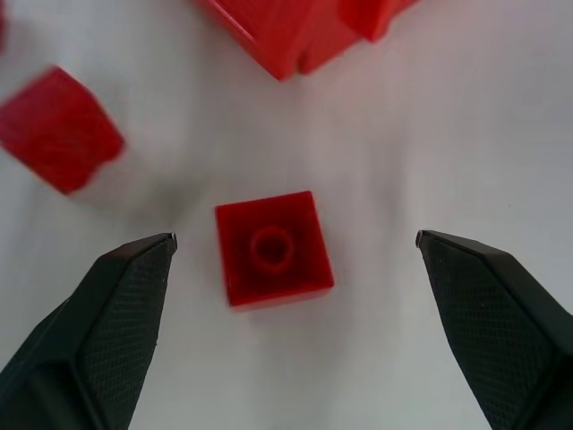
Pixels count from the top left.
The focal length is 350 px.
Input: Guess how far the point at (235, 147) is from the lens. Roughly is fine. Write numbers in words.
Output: one hundred forty-nine millimetres
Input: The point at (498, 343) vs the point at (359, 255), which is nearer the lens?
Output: the point at (498, 343)
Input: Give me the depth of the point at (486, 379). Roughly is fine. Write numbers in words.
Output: seventy-one millimetres
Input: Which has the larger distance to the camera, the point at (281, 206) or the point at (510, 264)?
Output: the point at (281, 206)
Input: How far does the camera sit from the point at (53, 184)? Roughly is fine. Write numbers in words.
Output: one hundred twenty-seven millimetres
